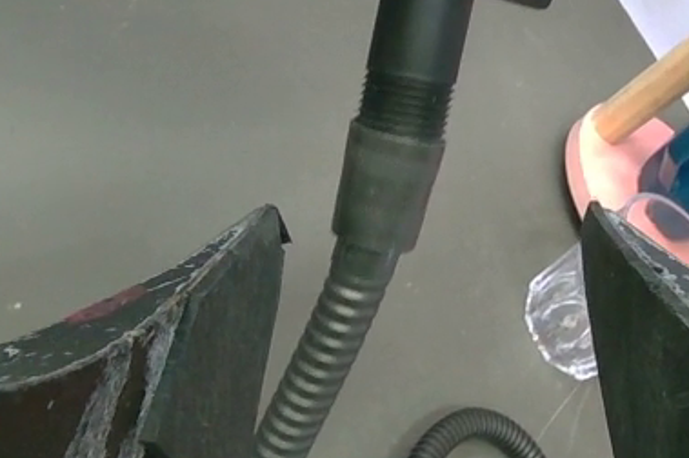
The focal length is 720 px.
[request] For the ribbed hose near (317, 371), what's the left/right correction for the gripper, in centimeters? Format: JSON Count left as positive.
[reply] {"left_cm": 2.5}
